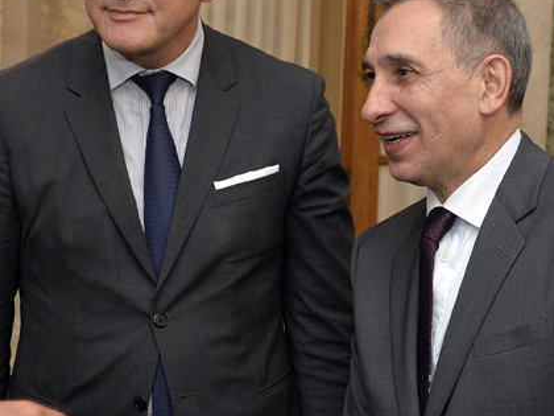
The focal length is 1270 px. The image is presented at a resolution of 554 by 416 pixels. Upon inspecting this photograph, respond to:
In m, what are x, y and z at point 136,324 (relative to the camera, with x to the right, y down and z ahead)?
(-0.25, 0.20, 2.22)

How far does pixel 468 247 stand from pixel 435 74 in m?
0.28

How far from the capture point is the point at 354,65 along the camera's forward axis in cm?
584

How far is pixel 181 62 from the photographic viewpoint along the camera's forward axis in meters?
2.35

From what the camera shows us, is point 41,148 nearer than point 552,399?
No

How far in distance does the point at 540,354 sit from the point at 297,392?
627 millimetres

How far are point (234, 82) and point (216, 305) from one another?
1.39 feet

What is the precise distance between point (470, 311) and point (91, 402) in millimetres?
694

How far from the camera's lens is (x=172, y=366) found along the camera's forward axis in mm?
2206

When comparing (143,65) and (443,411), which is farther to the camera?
(143,65)

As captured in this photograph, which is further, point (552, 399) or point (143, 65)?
point (143, 65)

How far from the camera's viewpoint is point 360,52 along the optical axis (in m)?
5.67

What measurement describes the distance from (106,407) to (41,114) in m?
0.55

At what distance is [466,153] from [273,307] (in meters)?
0.50

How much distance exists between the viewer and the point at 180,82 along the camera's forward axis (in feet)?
7.78

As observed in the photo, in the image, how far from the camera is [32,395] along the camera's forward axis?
2.31 m

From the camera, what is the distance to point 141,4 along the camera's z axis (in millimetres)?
2223

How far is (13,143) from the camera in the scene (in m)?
2.29

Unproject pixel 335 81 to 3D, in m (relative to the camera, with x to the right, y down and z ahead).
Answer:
(0.28, -0.62, 6.31)

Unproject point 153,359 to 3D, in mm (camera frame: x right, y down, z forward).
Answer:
(-215, 265, 2205)

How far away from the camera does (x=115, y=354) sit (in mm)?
2212
